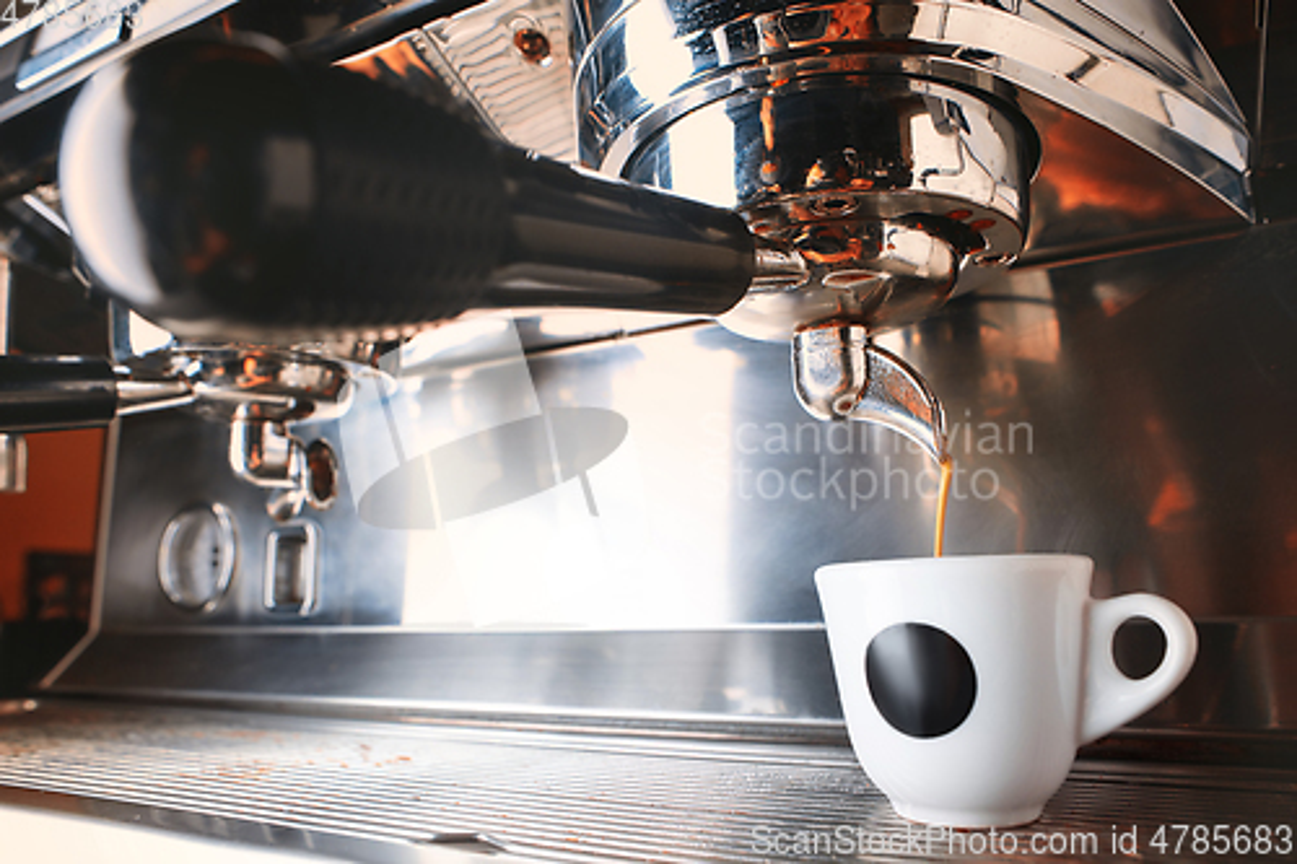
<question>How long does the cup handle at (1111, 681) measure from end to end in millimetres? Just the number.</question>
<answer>38</answer>
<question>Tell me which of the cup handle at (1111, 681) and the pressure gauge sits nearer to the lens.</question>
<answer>cup handle</answer>
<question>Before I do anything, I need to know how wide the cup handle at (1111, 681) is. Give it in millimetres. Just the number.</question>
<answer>23</answer>
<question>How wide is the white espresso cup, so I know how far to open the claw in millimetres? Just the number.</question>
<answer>62</answer>
